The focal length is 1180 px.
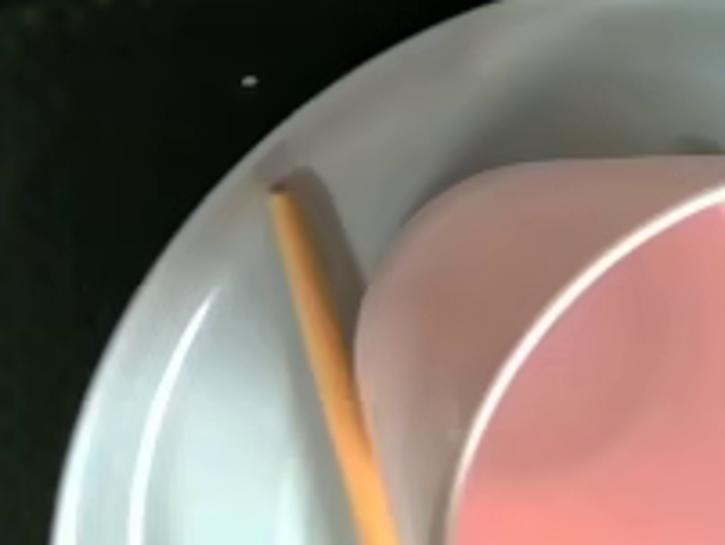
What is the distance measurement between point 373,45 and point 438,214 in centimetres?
2.9

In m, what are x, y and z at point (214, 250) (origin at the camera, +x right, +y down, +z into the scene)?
(-0.023, -0.003, 0.178)

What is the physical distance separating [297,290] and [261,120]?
0.089 feet

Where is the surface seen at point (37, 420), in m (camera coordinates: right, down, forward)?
(-0.052, 0.023, 0.185)

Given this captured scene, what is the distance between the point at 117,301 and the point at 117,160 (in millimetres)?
22

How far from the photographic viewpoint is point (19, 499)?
18.7 cm

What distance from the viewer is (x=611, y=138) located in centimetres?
19.0

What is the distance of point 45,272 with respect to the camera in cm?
18.0

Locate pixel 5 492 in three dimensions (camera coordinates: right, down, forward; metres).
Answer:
(-0.058, 0.035, 0.187)

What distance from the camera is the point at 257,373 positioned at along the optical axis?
18.9cm

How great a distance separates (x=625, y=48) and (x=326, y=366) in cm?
6.8

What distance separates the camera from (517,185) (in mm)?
172

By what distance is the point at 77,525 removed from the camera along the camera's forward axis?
0.576 feet

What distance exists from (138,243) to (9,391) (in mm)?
31

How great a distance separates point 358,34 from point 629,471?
81mm

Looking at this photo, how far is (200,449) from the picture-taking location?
0.189 metres

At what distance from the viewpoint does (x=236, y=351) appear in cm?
18.7

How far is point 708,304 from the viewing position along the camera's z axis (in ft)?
0.596
